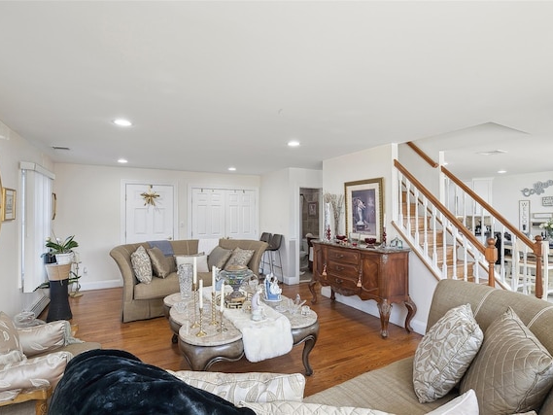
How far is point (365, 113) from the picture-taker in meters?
2.52

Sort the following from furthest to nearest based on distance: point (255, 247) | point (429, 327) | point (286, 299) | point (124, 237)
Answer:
point (124, 237)
point (255, 247)
point (286, 299)
point (429, 327)

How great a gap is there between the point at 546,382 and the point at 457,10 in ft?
4.73

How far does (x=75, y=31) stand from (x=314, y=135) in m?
2.35

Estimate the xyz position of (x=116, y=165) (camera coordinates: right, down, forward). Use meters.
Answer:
(-3.00, -0.78, 5.25)

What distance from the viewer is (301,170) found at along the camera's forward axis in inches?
223

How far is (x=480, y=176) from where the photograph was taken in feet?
23.6

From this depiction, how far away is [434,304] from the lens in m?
1.77

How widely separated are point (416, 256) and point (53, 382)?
3.41m

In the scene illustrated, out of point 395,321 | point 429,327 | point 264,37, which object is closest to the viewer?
point 264,37

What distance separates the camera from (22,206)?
10.4 feet

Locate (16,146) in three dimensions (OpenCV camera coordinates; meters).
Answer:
(-2.80, -0.66, 2.99)

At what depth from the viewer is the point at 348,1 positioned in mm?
1172

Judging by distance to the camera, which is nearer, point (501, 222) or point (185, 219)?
point (501, 222)

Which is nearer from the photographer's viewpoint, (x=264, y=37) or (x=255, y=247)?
(x=264, y=37)

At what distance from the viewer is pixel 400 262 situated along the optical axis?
11.1 feet

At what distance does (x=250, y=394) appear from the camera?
1.05m

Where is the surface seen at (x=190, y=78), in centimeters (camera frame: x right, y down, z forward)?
(-56, -83, 182)

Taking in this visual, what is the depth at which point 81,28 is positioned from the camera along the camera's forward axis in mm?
1304

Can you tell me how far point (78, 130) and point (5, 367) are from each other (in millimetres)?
2363

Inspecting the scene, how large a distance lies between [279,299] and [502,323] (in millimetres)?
1771

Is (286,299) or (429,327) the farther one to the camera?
(286,299)

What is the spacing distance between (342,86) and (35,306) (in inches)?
181
